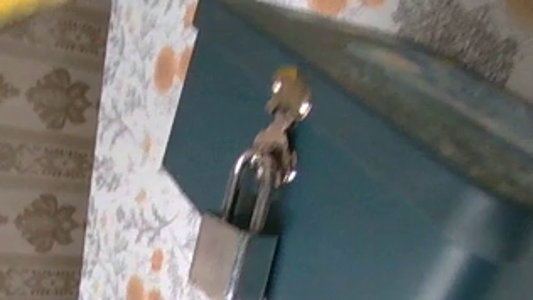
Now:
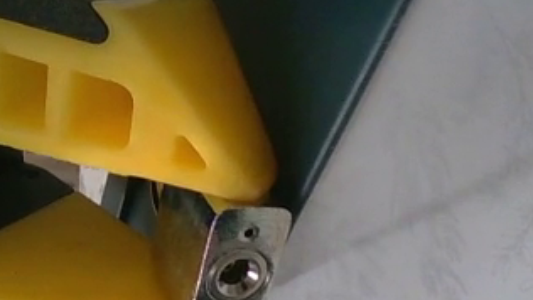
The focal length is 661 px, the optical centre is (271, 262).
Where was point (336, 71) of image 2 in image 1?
moved
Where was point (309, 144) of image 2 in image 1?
moved
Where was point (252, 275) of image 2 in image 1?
moved
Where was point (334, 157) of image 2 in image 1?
moved
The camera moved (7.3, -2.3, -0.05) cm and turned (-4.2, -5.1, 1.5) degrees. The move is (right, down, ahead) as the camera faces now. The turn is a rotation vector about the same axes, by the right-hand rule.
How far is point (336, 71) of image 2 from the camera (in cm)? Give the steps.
Match in image 1: it moved, so can't triangulate
Estimated depth ~ 10.7 cm
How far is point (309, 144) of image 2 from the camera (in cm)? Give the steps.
Match in image 1: it moved, so can't triangulate
Estimated depth ~ 11.5 cm
